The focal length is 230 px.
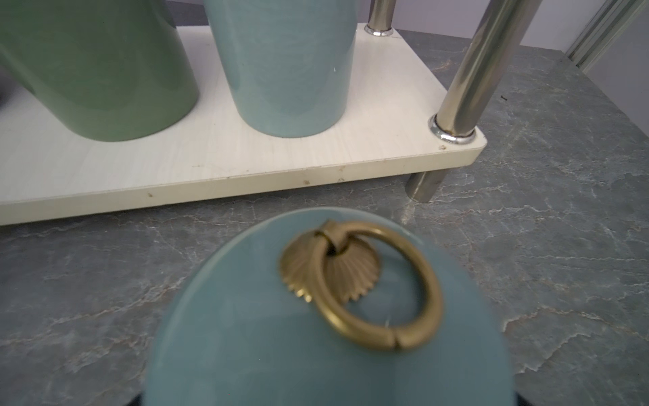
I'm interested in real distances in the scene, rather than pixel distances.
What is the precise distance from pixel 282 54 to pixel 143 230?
6.27 inches

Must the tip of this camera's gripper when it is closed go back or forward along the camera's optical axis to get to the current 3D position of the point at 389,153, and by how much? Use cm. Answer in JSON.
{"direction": "forward", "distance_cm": 4.4}

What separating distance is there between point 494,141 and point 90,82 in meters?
0.339

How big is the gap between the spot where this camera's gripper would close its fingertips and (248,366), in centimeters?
4.8

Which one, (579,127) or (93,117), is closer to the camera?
(93,117)

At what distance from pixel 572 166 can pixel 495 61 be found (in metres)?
0.218

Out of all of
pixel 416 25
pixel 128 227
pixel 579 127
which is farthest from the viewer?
pixel 416 25

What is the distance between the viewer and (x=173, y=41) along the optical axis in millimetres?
134

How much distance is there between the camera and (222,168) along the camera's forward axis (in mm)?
126

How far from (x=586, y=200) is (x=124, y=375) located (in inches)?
14.96

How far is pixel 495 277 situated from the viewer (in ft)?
0.548

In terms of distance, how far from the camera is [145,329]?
5.38 inches

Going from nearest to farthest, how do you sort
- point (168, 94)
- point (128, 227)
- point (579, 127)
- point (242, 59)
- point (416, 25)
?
point (242, 59), point (168, 94), point (128, 227), point (579, 127), point (416, 25)

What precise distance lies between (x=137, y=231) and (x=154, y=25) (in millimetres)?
130

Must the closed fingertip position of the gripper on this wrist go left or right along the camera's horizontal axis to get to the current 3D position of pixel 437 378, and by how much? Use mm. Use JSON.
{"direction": "right", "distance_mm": 25}

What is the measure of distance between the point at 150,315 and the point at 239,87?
0.140m

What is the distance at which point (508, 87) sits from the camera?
332 millimetres

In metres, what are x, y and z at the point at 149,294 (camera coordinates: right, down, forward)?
(-0.114, 0.059, 0.147)

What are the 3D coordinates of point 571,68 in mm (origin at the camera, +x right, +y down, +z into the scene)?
(414, -202, 381)

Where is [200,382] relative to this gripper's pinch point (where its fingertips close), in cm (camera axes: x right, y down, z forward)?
(-2.9, -1.2, -4.5)

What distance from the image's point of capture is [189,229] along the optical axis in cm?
17.4

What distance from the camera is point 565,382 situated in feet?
0.440

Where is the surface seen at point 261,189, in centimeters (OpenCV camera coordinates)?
(-3.8, -0.4, 13.4)

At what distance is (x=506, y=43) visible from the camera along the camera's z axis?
11.1 cm

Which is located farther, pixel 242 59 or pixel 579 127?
pixel 579 127

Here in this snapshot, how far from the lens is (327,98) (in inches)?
5.19

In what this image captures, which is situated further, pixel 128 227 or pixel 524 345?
pixel 128 227
